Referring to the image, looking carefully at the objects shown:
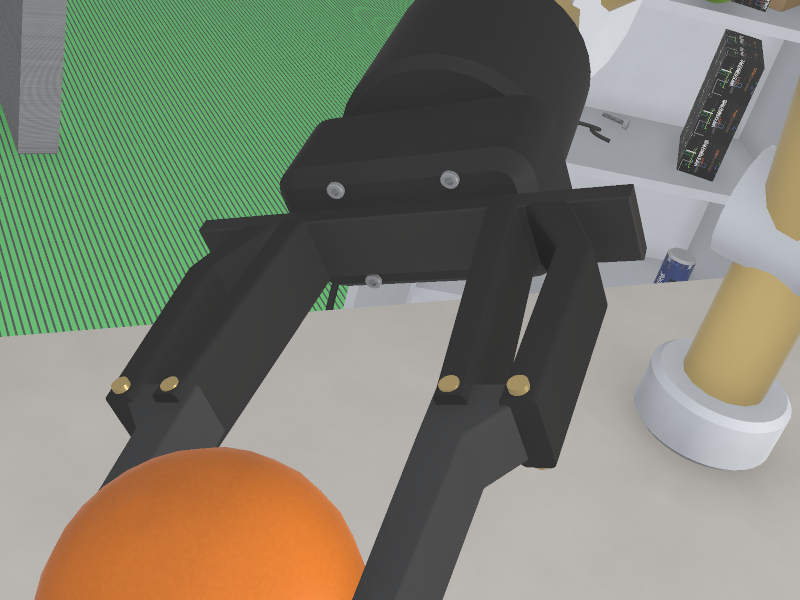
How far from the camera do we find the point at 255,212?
7.949 ft

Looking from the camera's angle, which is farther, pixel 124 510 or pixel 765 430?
pixel 765 430

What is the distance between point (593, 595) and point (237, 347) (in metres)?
0.26

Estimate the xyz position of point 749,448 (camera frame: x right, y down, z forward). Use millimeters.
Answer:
(186, 79, 537)

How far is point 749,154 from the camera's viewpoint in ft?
6.08

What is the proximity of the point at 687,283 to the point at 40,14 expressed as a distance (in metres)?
1.89

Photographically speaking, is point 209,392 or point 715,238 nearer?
point 209,392

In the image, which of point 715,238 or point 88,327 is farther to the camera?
point 88,327

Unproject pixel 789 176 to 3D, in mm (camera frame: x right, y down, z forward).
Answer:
(176, -56, 458)

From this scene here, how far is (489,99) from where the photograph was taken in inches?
11.03

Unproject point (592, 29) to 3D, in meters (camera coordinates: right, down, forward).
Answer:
(0.072, -0.102, 0.381)

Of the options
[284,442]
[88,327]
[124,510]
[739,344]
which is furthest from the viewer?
[88,327]

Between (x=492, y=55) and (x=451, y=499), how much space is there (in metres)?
0.14

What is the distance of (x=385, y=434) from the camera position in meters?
0.51

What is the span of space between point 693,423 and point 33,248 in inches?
71.32

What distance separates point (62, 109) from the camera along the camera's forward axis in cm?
262.0

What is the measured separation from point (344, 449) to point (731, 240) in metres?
0.22

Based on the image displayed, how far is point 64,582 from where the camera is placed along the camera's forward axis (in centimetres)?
17.3

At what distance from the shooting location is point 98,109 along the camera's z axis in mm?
2667

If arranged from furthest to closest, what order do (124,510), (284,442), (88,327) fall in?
(88,327), (284,442), (124,510)

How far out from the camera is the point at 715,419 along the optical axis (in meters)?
0.53

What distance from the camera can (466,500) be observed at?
0.666 ft

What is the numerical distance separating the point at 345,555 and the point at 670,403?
15.38 inches
